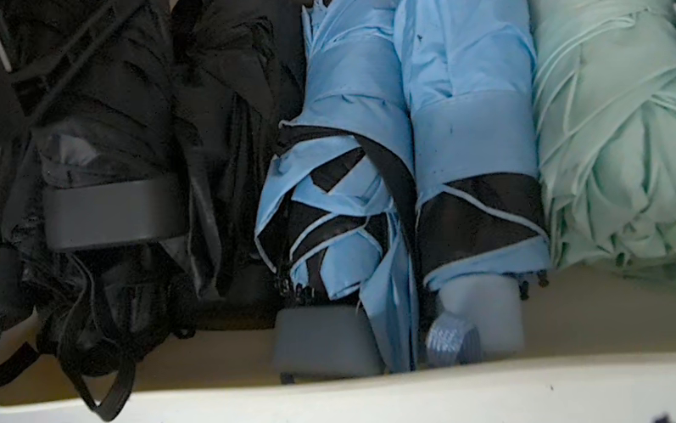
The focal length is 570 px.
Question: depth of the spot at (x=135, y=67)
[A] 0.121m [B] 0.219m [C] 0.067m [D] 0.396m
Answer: B

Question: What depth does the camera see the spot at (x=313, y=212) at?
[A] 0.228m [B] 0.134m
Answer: A

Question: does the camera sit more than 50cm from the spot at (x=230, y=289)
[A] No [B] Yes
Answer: A

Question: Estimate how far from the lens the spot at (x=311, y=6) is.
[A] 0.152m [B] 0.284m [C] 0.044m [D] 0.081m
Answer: B

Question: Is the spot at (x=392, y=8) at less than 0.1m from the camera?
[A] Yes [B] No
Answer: B

